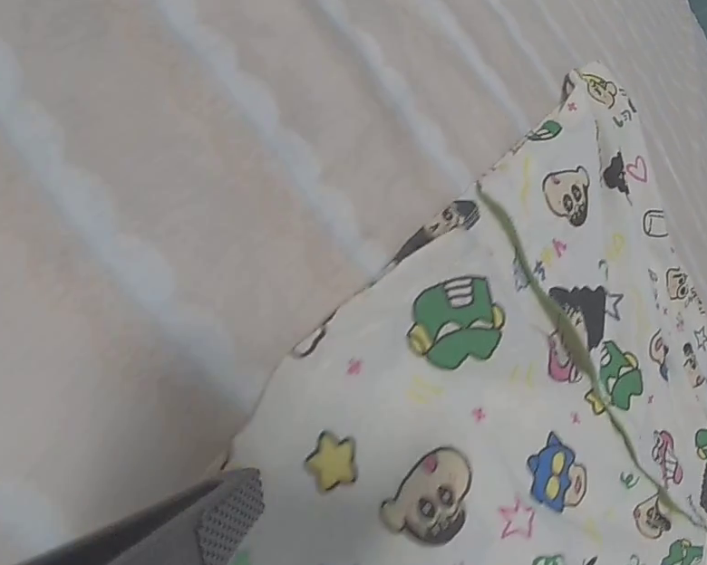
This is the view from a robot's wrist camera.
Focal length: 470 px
<question>Estimate how far from the lens the surface at (54, 89) is.
1: 5.8 inches 2: 3.0 inches</question>
<answer>1</answer>
<question>Who's farther from the camera here, the surface at (683, 296) or the surface at (592, 178)?
1: the surface at (683, 296) 2: the surface at (592, 178)</question>
<answer>1</answer>
<question>What's the depth of the surface at (556, 99) in this frame?
1: 12.4 inches 2: 8.1 inches</question>
<answer>1</answer>
<question>Check which of the surface at (603, 203) and the surface at (288, 119) is farther from the camera.
1: the surface at (288, 119) 2: the surface at (603, 203)</question>
<answer>2</answer>
<question>Less than 5.2 inches from the camera: is that where the surface at (601, 526) is?
1: No 2: Yes</question>
<answer>1</answer>
